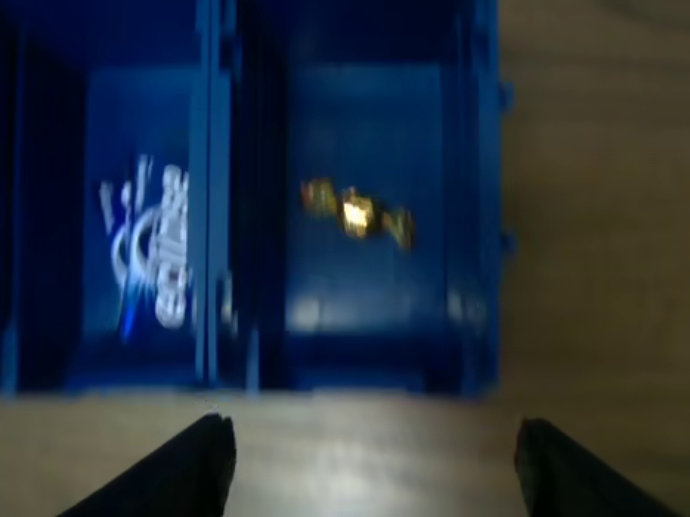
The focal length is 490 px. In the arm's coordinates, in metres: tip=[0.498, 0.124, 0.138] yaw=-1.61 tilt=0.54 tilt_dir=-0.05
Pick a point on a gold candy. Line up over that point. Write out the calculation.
Gold candy: at (356, 214)
Where the gripper would land: (382, 344)
Gap right in the picture ≈ -0.013 m
Gap up in the picture ≈ 0.064 m
Picture right, in the arm's axes = (cos(yaw), sin(yaw)) = (cos(-1.61), sin(-1.61)) = (-0.039, -0.999)
Picture up, in the arm's axes = (-sin(yaw), cos(yaw)) = (0.999, -0.039)
Move = gap right × picture right + gap up × picture up = -0.013 × (-0.039, -0.999) + 0.064 × (0.999, -0.039) = (0.064, 0.010) m
Goal = tip + move = (0.498, 0.124) + (0.064, 0.010) = (0.562, 0.134) m
Distance to move = √(0.064² + 0.010²) = 0.065 m
Lined up already (within 0.02 m)? 0.065 ≥ 0.02, so no
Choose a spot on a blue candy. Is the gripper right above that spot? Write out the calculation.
Blue candy: at (155, 244)
Where the gripper would land: (382, 344)
Gap right in the picture ≈ -0.092 m
Gap up in the picture ≈ 0.043 m
Picture right, in the arm's axes = (cos(yaw), sin(yaw)) = (cos(-1.61), sin(-1.61)) = (-0.039, -0.999)
Picture up, in the arm's axes = (-sin(yaw), cos(yaw)) = (0.999, -0.039)
Move = gap right × picture right + gap up × picture up = -0.092 × (-0.039, -0.999) + 0.043 × (0.999, -0.039) = (0.047, 0.090) m
Goal = tip + move = (0.498, 0.124) + (0.047, 0.090) = (0.545, 0.214) m
Distance to move = √(0.047² + 0.090²) = 0.102 m
Lined up (within 0.02 m)? 0.102 ≥ 0.02, so no
